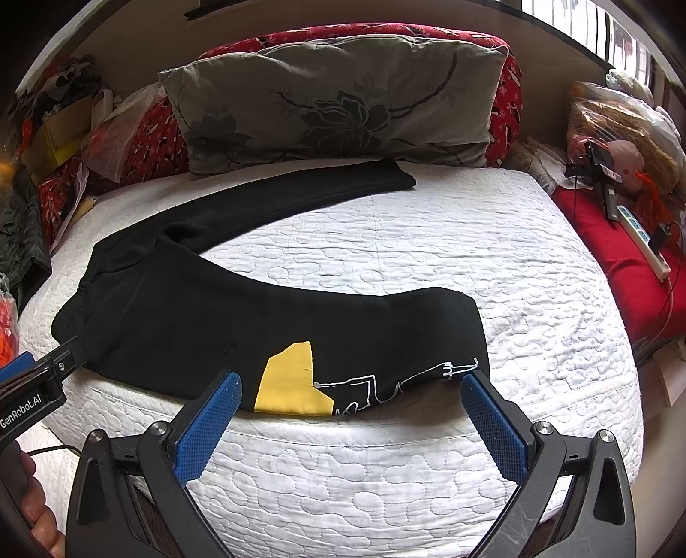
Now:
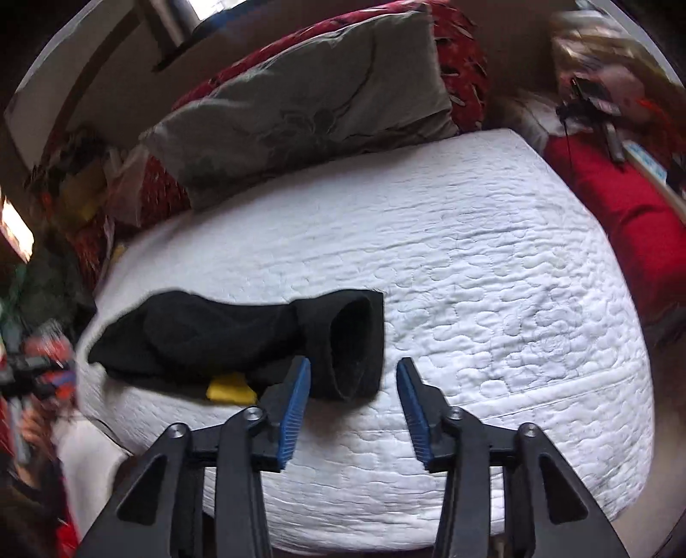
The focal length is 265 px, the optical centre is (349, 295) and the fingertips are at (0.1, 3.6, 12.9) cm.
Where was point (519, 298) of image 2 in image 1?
[566, 317]
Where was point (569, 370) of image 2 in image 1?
[601, 374]
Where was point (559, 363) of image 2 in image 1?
[595, 369]
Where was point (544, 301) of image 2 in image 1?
[581, 322]
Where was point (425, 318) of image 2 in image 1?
[507, 326]
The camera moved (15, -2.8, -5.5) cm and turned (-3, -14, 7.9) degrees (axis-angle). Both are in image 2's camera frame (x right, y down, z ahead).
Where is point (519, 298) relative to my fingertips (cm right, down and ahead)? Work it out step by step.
Same point in image 1: (566, 317)
Lens distortion: too large to triangulate
Estimated depth ~ 23.0 cm
Right of the camera ~ 17.5 cm
Down from the camera ~ 0.3 cm
From the fingertips = (right, down, depth) - fingertips = (17.5, 0.3, 23.0) - (0.1, 3.6, 12.9) = (17.4, -3.3, 10.1) cm
Between the fingers? no
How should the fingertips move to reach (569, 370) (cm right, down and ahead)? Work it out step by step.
Same point in image 1: (601, 374)
Lens distortion: too large to triangulate
Estimated depth ~ 17.4 cm
Right of the camera ~ 20.4 cm
Down from the camera ~ 7.0 cm
From the fingertips = (right, down, depth) - fingertips = (20.4, 7.0, 17.4) - (0.1, 3.6, 12.9) = (20.3, 3.4, 4.5) cm
Between the fingers? no
